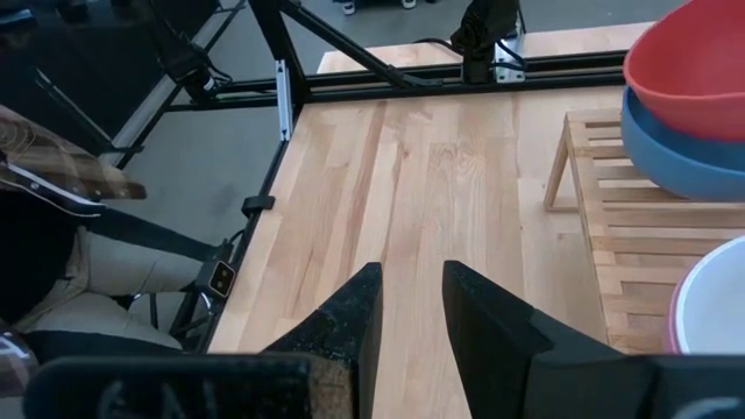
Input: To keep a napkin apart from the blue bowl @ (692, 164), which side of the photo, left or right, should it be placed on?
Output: left
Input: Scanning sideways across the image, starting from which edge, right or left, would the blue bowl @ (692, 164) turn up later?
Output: left
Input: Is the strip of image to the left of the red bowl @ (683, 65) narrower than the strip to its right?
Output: no
